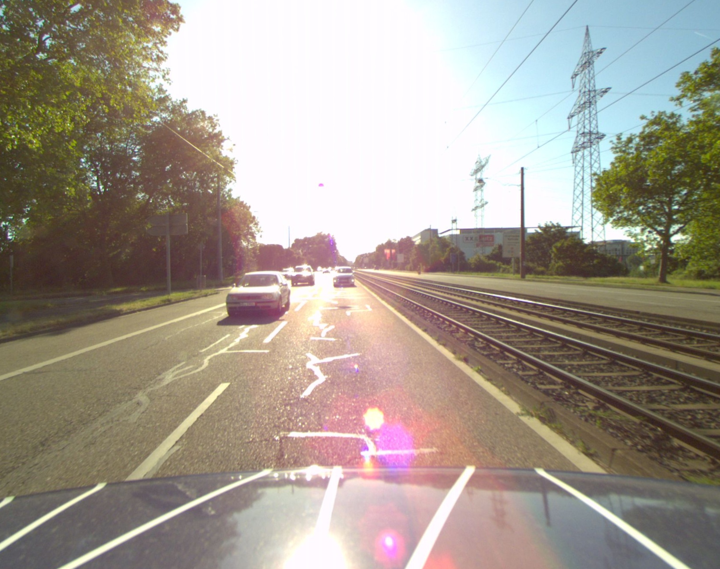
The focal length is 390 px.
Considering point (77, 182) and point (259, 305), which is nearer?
point (259, 305)

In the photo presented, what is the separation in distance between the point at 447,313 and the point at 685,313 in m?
7.33

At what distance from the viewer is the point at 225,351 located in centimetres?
787

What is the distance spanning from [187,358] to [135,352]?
5.23 ft

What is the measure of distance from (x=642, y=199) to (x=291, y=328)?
26.1 meters

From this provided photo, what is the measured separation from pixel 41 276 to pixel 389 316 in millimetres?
31716

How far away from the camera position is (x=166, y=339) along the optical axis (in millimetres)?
9290

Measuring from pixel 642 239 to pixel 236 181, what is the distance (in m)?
38.0

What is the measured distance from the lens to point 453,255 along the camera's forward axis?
78.9 m

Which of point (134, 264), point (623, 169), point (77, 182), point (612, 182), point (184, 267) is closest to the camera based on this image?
point (77, 182)

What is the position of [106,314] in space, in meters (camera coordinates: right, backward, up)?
(-8.69, -12.94, -1.03)

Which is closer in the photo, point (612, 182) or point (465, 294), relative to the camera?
point (465, 294)

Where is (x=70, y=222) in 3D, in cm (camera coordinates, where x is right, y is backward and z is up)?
(-2761, -3544, 582)

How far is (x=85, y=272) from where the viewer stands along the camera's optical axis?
1304 inches

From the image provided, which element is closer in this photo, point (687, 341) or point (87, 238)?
point (687, 341)

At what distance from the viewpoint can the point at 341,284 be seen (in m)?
31.5

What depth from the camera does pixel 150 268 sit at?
137ft

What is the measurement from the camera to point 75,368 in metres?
6.72

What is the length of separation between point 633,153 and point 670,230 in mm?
6147

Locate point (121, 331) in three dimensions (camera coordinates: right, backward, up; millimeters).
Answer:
(-6700, -10604, -1299)

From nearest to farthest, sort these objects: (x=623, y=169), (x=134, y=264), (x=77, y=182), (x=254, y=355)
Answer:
(x=254, y=355) → (x=77, y=182) → (x=623, y=169) → (x=134, y=264)

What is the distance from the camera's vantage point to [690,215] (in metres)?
31.6

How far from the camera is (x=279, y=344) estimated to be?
839cm
